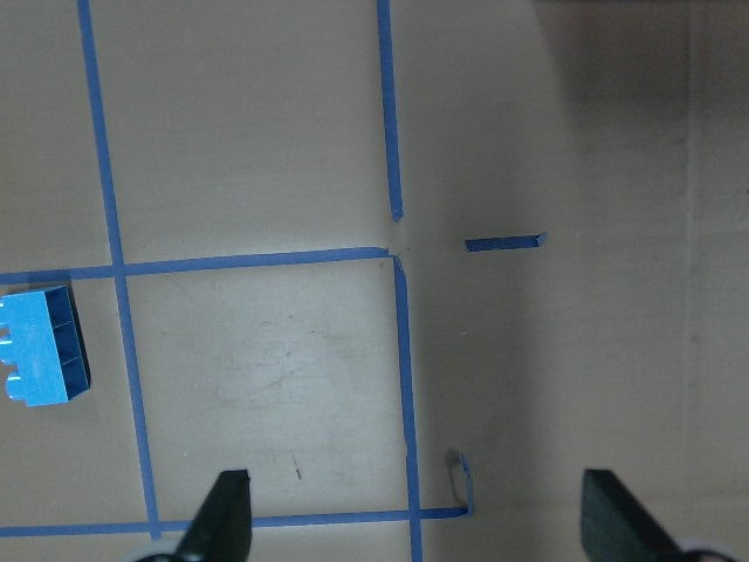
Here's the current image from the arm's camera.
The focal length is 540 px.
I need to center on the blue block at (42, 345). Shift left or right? left
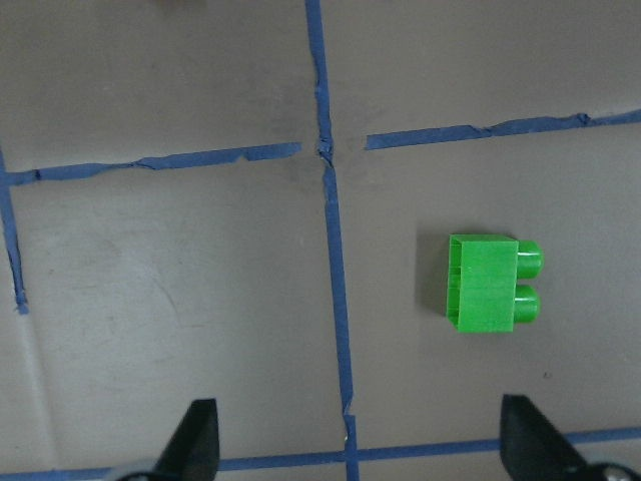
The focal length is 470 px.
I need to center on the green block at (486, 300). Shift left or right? right
